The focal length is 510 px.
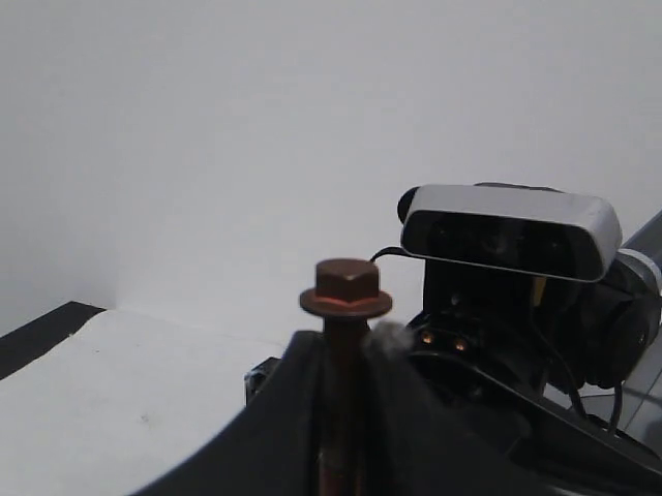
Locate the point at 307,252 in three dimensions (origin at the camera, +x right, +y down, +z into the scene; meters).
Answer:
(-0.033, 0.036, 0.693)

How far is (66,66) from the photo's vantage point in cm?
68.0

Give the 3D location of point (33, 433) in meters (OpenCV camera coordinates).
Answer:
(-0.313, 0.218, 0.540)

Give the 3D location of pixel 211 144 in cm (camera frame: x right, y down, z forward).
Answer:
(-15.8, -10.7, 67.0)

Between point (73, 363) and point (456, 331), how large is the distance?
0.624 m

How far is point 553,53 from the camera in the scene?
1.762 ft

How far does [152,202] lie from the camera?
72.1cm

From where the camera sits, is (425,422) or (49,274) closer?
(425,422)

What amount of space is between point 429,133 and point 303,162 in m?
0.161

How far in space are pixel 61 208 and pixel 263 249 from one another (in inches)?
12.36

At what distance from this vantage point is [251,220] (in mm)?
696

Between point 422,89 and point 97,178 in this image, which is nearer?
point 422,89

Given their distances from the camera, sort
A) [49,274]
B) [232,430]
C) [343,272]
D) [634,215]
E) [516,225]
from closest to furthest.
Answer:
[232,430]
[343,272]
[516,225]
[634,215]
[49,274]

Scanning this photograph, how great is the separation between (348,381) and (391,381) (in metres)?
0.014

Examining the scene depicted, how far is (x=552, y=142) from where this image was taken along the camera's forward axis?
0.568 meters

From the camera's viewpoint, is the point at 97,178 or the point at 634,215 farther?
the point at 97,178

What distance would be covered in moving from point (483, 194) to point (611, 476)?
3.93 inches

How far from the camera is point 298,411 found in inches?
3.21

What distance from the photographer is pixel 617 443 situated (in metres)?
0.163

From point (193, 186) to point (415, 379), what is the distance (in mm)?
643

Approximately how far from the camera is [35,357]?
0.675 m

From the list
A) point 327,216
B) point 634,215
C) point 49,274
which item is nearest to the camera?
point 634,215

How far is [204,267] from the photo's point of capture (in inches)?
29.14
